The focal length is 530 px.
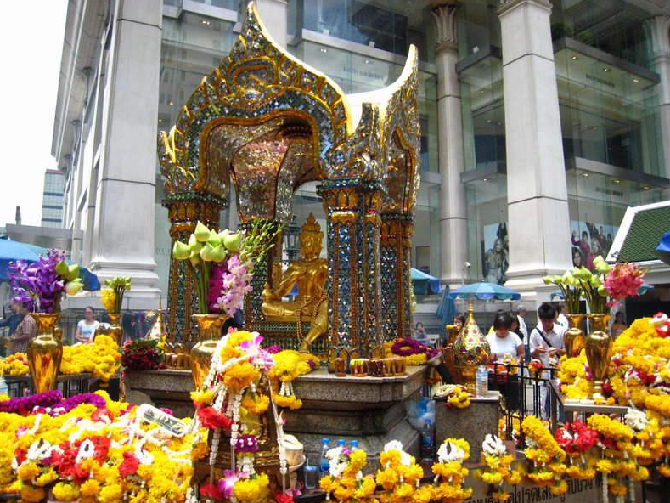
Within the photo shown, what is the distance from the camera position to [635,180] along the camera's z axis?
67.4ft

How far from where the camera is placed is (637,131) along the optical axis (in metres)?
21.8

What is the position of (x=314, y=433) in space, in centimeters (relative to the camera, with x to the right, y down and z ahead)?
(-21, 184, 533)

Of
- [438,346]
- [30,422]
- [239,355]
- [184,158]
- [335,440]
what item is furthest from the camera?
[438,346]

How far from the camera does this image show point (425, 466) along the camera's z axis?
5637 mm

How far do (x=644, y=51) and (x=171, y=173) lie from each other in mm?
23070

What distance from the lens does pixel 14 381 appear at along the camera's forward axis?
618 cm

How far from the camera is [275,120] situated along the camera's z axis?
6481mm

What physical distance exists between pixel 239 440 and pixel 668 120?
79.8 ft

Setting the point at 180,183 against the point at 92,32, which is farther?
the point at 92,32

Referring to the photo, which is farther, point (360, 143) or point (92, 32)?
point (92, 32)

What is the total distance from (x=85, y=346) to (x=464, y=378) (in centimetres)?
493

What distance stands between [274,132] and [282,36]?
9070mm

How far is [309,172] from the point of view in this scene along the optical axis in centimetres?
886

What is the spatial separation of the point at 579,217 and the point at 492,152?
387 cm

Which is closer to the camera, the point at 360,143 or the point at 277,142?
the point at 360,143

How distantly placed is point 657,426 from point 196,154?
5727mm

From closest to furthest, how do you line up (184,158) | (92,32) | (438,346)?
(184,158) < (438,346) < (92,32)

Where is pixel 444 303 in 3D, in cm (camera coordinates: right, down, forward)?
(356, 170, 1715)

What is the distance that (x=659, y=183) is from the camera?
21.2 metres

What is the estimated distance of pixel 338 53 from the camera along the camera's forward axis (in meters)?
18.9

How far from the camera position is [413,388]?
6.06 m

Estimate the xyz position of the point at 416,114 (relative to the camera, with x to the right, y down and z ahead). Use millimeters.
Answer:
(1164, -1959, 7537)
